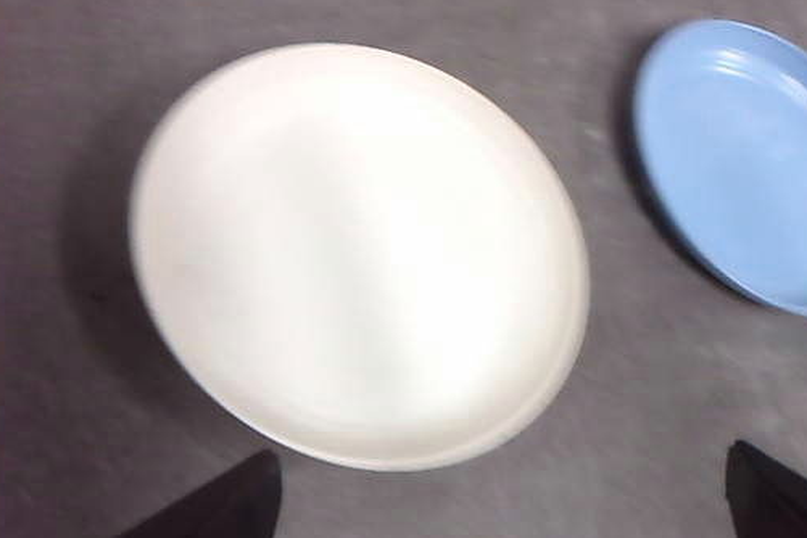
Fingertips: closer than 100 millimeters to the white plate located at (x=358, y=248)?
A: Yes
B: No
B
How far are the tips of the gripper jaws from the blue plate located at (x=769, y=166)?
A: 751 millimeters
B: 126 millimeters
C: 415 millimeters
D: 229 millimeters
C
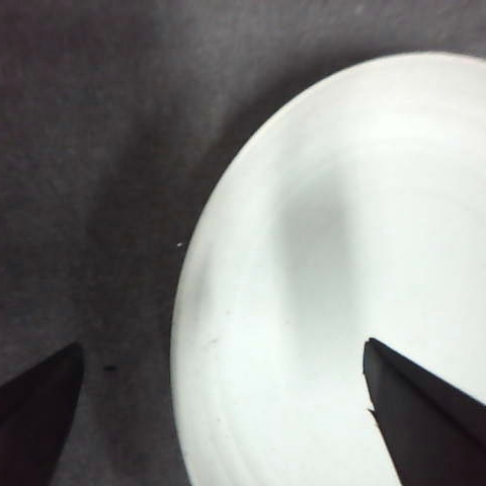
Fingertips: closer than 100 millimeters to the white plate located at (x=370, y=253)?
A: No
B: Yes
B
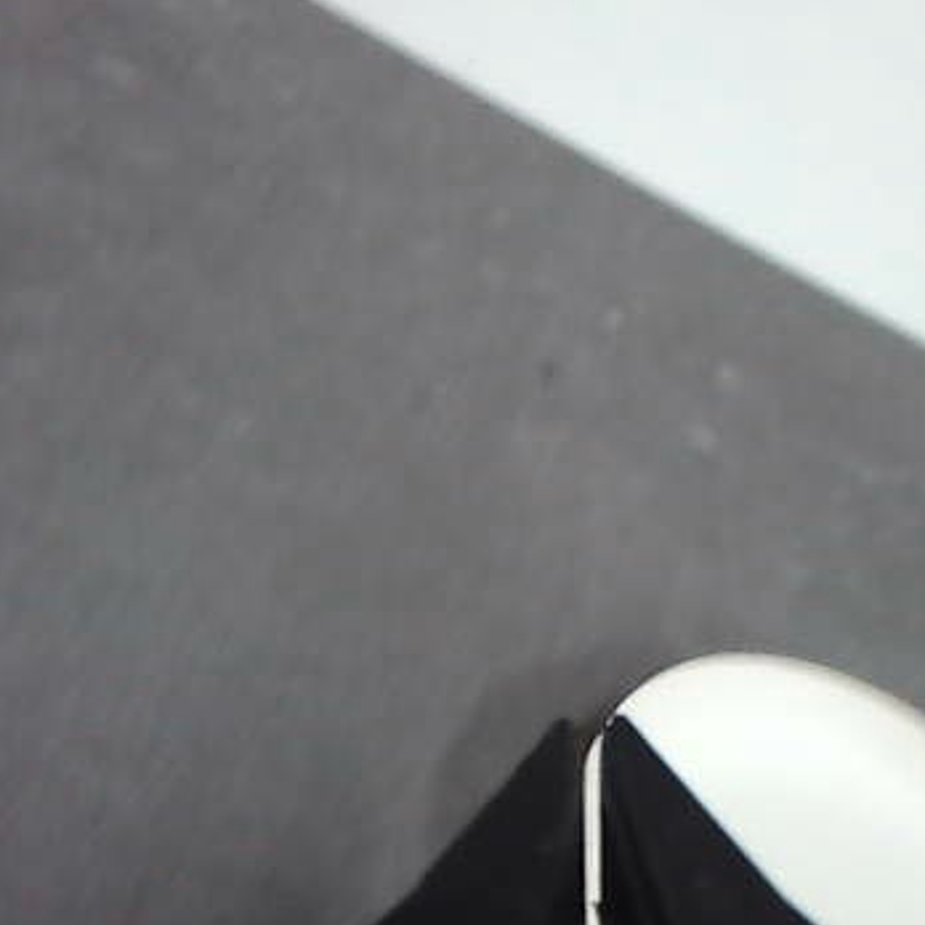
Fingertips: closer than 140 millimeters to the white plate located at (x=894, y=865)?
A: Yes
B: No
B
